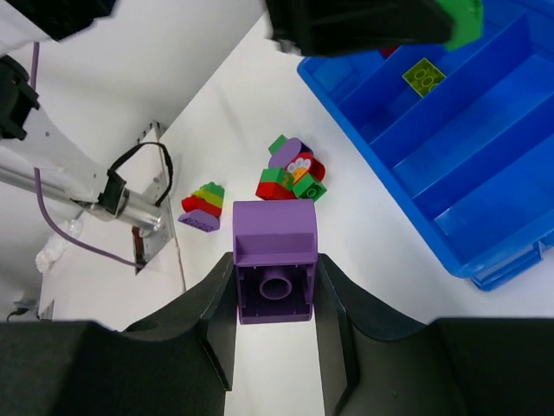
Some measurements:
Not the length, the width: how wide is the purple lego located at (273, 231)? -> 0.03 m
I'd like the distance from the camera to the purple lego located at (273, 231). -> 0.12 m
Looking at this photo, what's the depth of the blue tray located at (462, 199)? -> 0.33 m
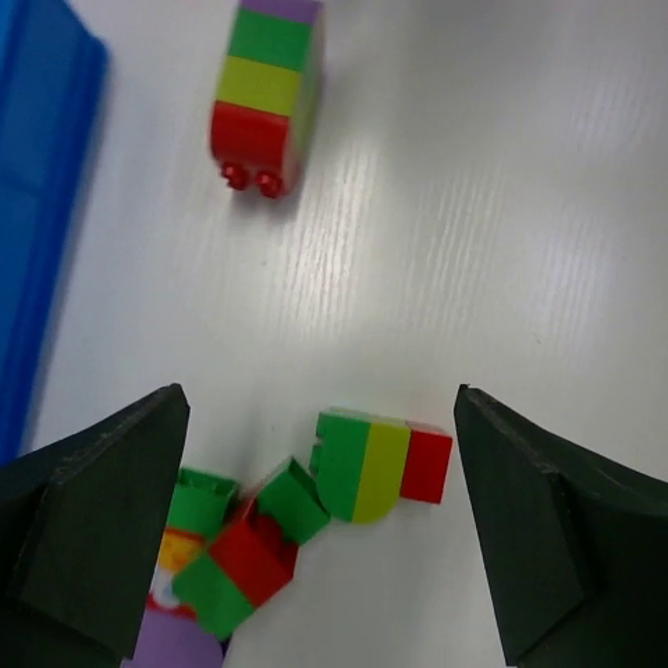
Not the length, the width: how wide is the yellow-green lego brick located at (262, 86)? -> 0.02 m
I'd like the distance from the camera to the green lego located at (203, 497). -> 0.25 m
Looking at this photo, what's the depth of the yellow-green lego brick located at (262, 86)? -> 0.22 m
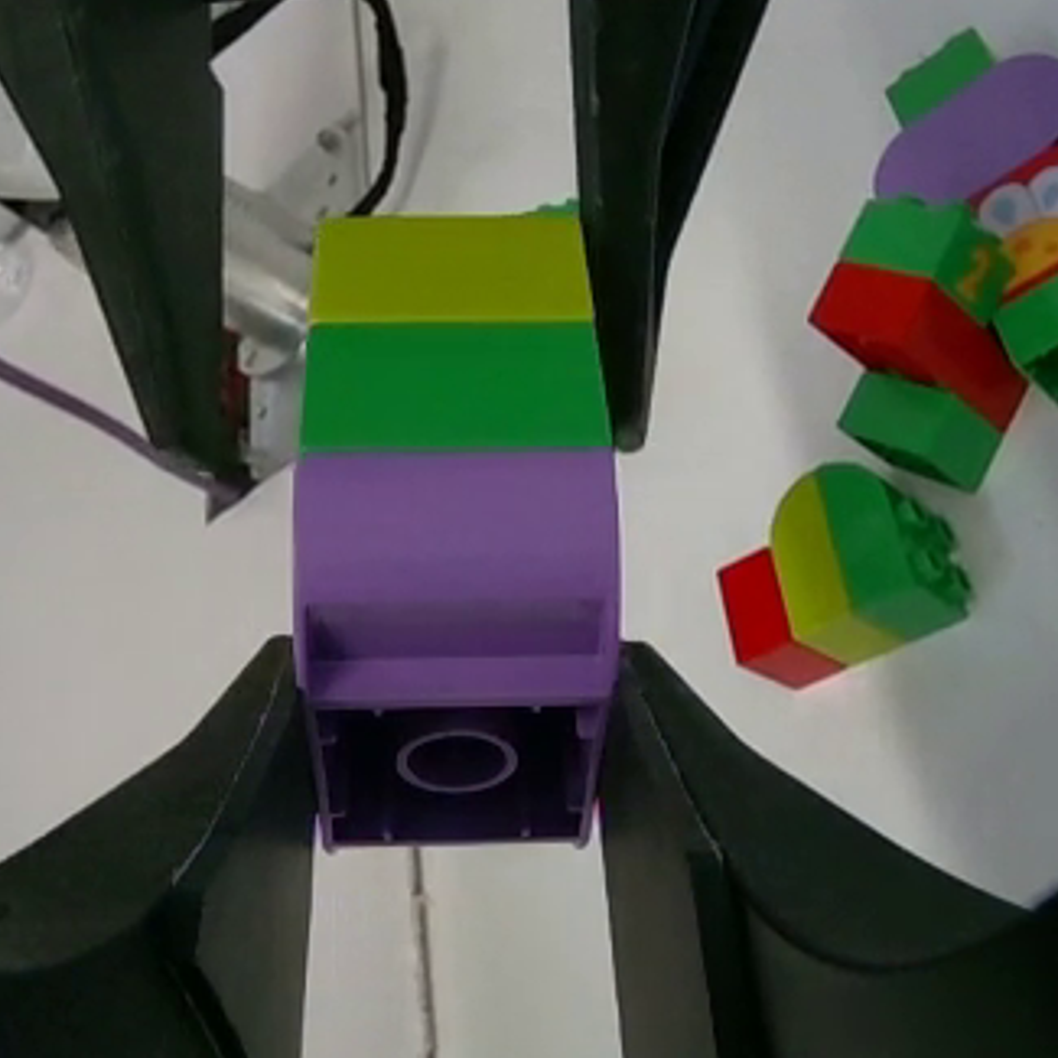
I'd like the distance from the camera to the purple lego located at (457, 571). -> 0.12 m
Looking at this photo, what's the depth of the green brick located at (385, 389)? -> 0.13 m
